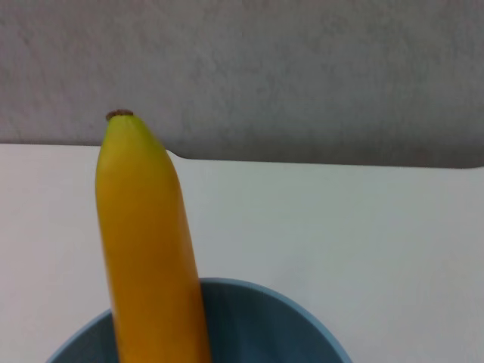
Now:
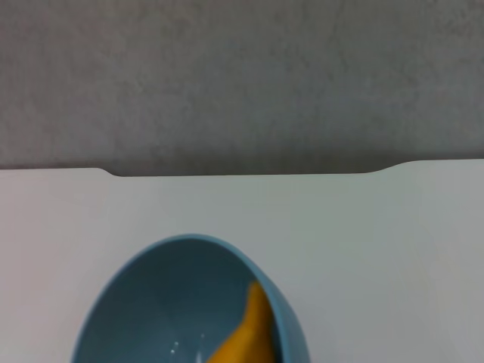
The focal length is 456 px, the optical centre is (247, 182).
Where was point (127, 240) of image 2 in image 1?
[200, 230]
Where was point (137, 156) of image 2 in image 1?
[204, 138]
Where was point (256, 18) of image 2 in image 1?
out of view
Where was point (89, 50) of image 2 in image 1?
[163, 24]
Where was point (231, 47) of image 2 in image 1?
[321, 24]
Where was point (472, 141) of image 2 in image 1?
out of view
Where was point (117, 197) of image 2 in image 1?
[186, 181]
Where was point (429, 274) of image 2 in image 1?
out of view
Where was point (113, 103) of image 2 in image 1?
[184, 82]
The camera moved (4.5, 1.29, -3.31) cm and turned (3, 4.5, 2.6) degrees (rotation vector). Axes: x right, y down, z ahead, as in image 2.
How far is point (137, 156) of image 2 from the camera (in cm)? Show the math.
Match in image 1: (204, 138)
Lens distortion: small
Corrected for the turn = (204, 138) rotated by (-3, -4.5, -2.6) degrees = (166, 164)
Disparity in x = 166 - 137 = 29 px
Pixels from centre = 166 - 247 = -81 px
Depth = (focal length * move right - pixels from centre * move ahead) / disparity = (456 * 4.5 - (-81) * (-3.31)) / 29 = (2052 - 268.11) / 29 = 1783.89 / 29 = 61.5 cm
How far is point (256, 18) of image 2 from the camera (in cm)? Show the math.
Match in image 1: out of view, so can't triangulate
Estimated depth ≈ 45.3 cm
